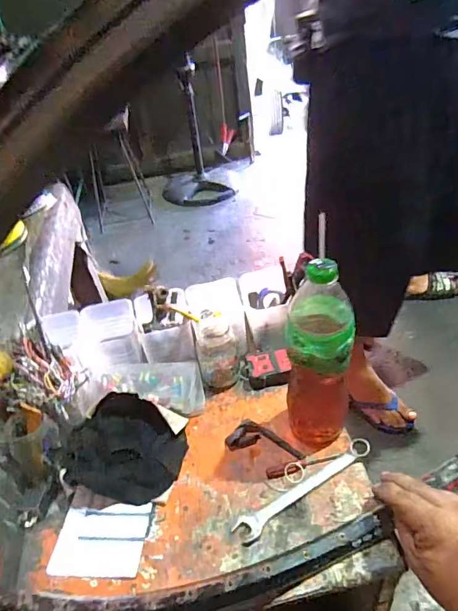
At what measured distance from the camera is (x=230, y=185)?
236.2 cm

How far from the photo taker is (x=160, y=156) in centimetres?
261.0

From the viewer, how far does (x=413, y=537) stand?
17.32 inches

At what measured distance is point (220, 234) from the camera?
1.96 m

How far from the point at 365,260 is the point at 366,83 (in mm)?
331

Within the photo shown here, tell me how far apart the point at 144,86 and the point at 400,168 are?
195.7 centimetres

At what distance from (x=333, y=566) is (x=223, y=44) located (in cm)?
240.4

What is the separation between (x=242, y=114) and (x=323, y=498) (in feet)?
7.54

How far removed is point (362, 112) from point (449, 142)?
0.560 feet

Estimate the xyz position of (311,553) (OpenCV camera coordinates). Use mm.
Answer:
(89, 269, 484)

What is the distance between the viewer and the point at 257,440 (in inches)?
24.61

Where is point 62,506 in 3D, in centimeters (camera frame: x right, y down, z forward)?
(-22.0, 26.5, 59.0)

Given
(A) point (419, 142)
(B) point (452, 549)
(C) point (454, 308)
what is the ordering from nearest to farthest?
(B) point (452, 549), (A) point (419, 142), (C) point (454, 308)

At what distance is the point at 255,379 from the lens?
2.261ft

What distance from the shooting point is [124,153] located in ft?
6.72

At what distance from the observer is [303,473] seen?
57.7 centimetres

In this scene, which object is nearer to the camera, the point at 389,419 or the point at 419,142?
the point at 419,142

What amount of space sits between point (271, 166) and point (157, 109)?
70.8cm

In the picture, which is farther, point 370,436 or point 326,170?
point 370,436

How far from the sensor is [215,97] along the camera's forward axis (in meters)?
2.40

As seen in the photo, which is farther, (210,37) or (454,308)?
(210,37)

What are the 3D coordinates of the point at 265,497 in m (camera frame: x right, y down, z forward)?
(0.046, 0.243, 0.565)

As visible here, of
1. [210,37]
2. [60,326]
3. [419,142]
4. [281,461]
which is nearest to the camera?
[281,461]
